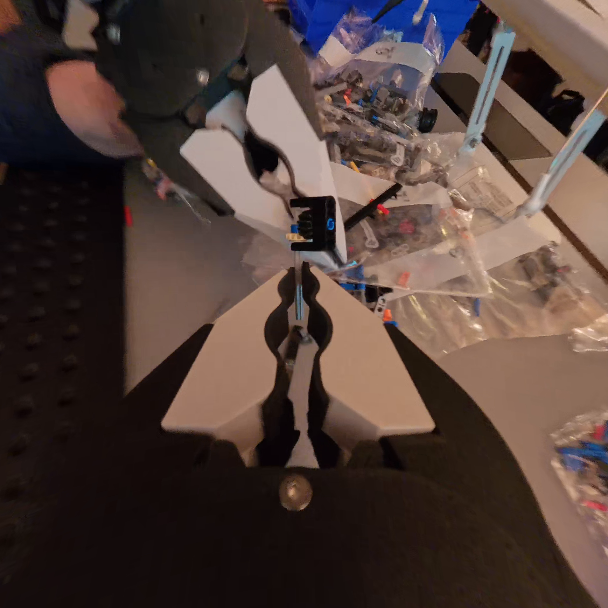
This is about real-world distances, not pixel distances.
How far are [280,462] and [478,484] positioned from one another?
0.170 metres

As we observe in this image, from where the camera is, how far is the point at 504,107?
1.624 feet

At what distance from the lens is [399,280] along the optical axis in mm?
282

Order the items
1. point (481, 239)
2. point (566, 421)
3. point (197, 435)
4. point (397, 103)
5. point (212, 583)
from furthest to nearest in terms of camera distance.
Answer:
1. point (397, 103)
2. point (481, 239)
3. point (566, 421)
4. point (197, 435)
5. point (212, 583)

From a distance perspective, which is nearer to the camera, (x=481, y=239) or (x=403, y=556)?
(x=403, y=556)

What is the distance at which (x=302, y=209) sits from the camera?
14.2 centimetres

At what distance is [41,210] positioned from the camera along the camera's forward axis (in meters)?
0.241

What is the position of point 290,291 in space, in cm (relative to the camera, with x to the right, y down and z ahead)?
(-0.6, -0.6, 12.1)

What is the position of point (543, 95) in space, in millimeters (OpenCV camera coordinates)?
(1384, -1213, 1620)

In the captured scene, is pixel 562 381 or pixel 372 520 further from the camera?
pixel 562 381

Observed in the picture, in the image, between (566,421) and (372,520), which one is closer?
(372,520)

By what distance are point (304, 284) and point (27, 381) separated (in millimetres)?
196

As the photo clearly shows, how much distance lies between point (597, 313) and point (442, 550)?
0.351 metres

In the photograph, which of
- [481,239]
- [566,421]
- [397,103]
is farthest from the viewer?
[397,103]

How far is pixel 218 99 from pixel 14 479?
237 mm

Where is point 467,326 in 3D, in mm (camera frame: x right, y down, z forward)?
(155, 20, 273)

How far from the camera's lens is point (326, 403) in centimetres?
7.1

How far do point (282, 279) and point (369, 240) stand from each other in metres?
0.205

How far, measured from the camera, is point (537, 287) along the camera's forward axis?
0.300 metres

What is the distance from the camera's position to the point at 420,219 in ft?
0.976

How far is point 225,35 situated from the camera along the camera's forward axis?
12.4 centimetres

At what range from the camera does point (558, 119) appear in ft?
5.030

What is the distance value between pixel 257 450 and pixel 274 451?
0.48 inches
